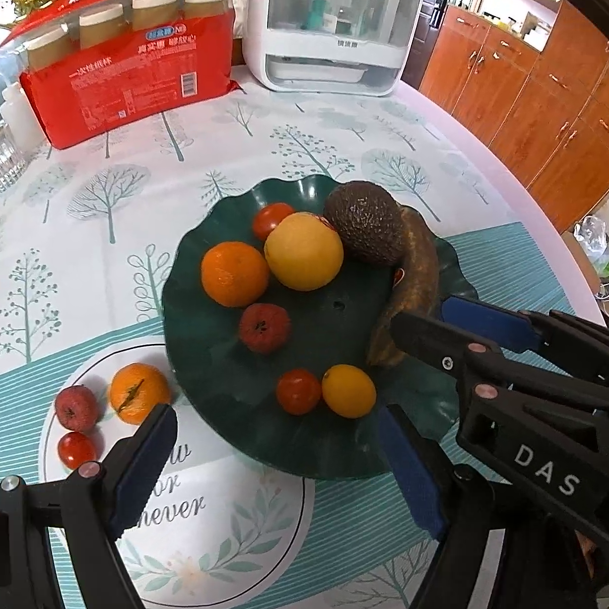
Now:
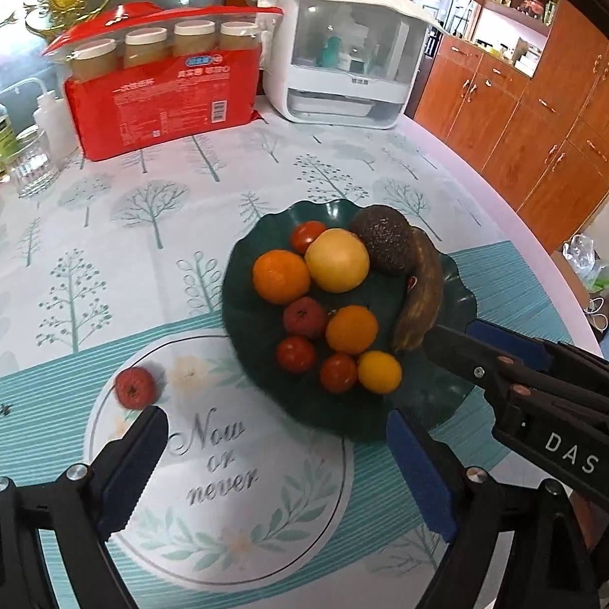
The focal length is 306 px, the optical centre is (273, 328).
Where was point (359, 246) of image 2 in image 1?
[330, 233]
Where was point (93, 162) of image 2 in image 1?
[59, 150]
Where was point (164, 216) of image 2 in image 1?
[120, 205]
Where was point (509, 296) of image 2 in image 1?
[519, 288]
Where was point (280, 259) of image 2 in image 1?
[231, 253]
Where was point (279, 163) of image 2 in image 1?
[253, 135]
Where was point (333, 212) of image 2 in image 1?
[308, 190]
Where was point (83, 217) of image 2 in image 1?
[42, 212]
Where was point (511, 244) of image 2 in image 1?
[522, 225]
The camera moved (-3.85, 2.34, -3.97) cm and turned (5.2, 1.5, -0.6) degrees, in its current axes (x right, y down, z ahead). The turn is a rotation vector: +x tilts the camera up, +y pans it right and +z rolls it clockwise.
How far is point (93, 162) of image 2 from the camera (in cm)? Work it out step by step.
Same point in image 1: (59, 150)
Lens distortion: too large to triangulate
Depth ≈ 36.0 cm
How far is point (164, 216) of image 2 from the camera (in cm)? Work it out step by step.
Same point in image 1: (120, 205)
Lens distortion: too large to triangulate
Depth ≈ 30.7 cm
